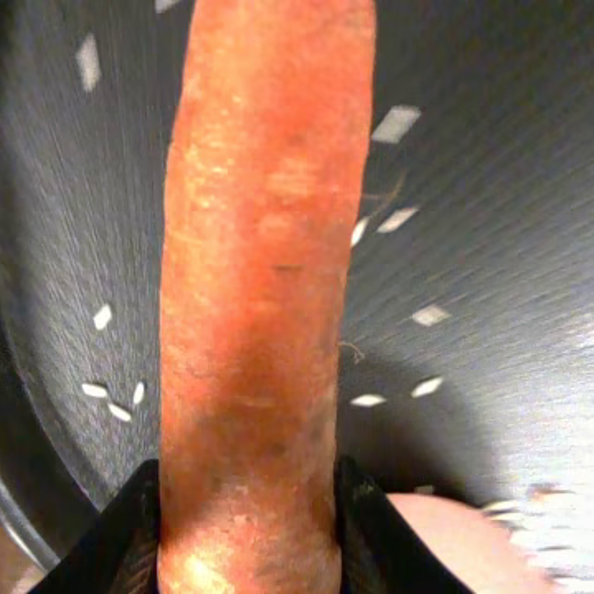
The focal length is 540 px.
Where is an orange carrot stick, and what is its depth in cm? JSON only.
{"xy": [274, 113], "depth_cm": 7.1}
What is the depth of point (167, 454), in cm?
8.3
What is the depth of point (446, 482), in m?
0.175
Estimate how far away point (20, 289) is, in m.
0.148
